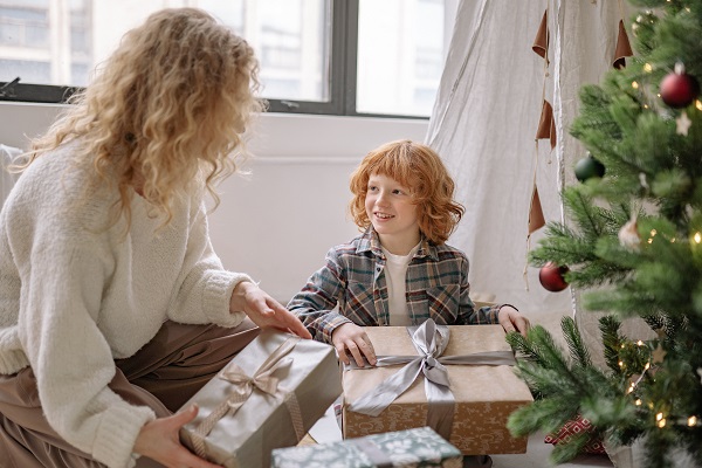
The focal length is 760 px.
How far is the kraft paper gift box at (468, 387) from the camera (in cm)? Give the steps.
Edge pixels: (342, 394), (532, 396)
Actual size ≈ 36.4 cm
Size in pixels = sqrt((532 - 342)^2 + (396 - 394)^2) = 190 px
Depth = focal length * actual size / size in pixels = 760 * 36.4 / 190 = 145.6 cm
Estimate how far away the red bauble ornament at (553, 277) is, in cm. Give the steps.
Edge pixels: (553, 262), (553, 292)
Actual size ≈ 5.2 cm
Size in pixels = 292 - 262 = 30 px
Depth = focal length * actual size / size in pixels = 760 * 5.2 / 30 = 131.7 cm
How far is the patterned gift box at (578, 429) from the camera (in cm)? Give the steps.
Edge pixels: (545, 437), (605, 452)
Actual size ≈ 13.8 cm
Size in pixels = sqrt((605 - 545)^2 + (452 - 437)^2) = 62 px
Depth = focal length * actual size / size in pixels = 760 * 13.8 / 62 = 169.2 cm
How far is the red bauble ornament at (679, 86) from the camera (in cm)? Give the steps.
Edge pixels: (692, 75), (665, 104)
Actual size ≈ 5.8 cm
Size in pixels = sqrt((692 - 665)^2 + (104 - 75)^2) = 40 px
Depth = focal length * actual size / size in pixels = 760 * 5.8 / 40 = 110.2 cm
